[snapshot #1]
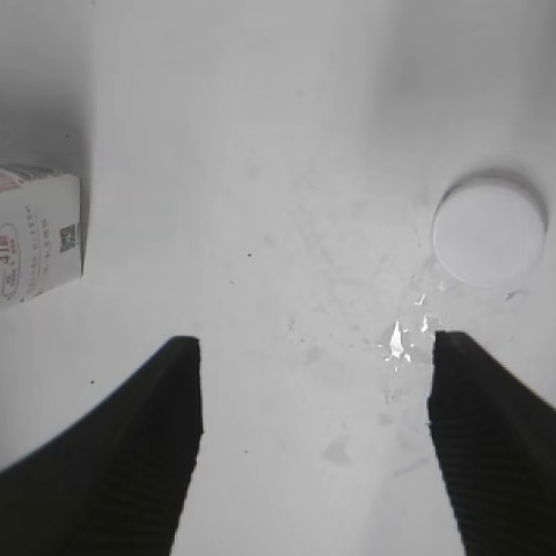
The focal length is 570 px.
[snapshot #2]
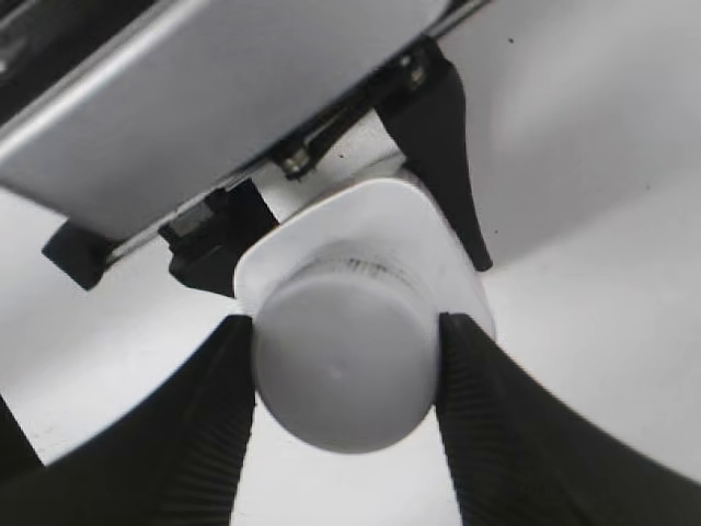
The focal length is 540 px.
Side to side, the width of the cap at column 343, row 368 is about 3.4 cm.
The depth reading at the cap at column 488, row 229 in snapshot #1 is 20.9 cm.
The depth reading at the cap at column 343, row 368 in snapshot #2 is 9.8 cm.
